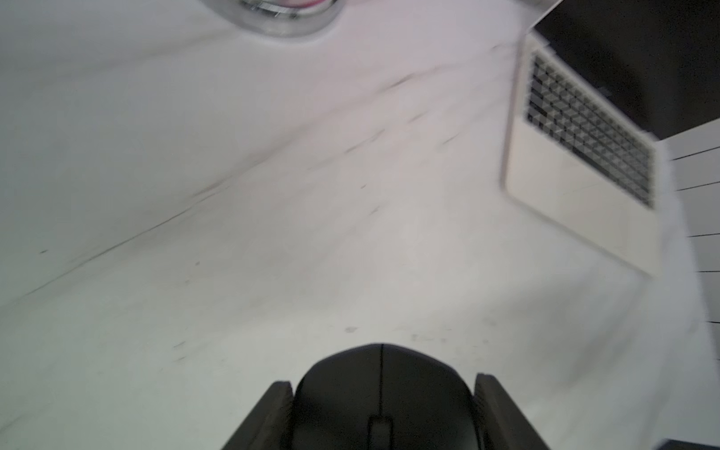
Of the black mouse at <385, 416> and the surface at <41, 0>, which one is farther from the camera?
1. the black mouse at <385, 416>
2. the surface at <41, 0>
2

